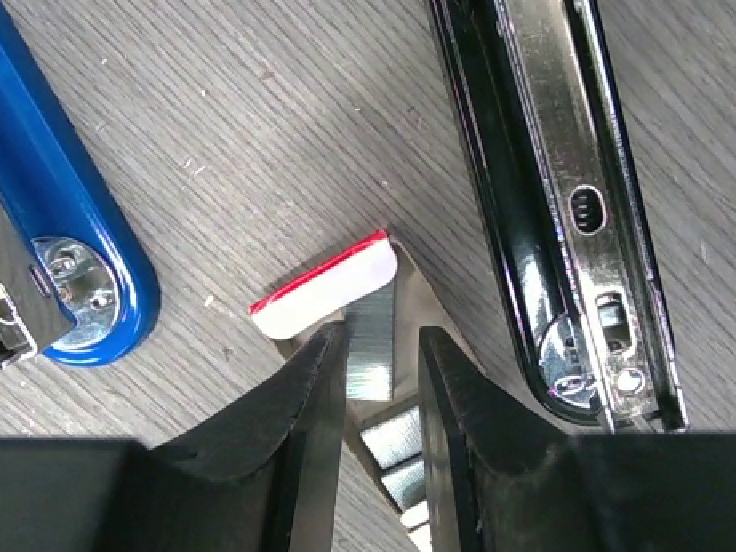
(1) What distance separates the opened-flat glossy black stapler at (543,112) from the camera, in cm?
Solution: 11.5 cm
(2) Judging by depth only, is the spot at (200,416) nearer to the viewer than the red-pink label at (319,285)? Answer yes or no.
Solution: No
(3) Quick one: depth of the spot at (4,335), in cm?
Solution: 13.4 cm
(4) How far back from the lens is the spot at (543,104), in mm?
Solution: 114 mm
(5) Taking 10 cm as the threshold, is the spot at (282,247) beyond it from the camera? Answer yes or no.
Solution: Yes
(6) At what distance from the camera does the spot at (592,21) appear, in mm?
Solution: 110 mm
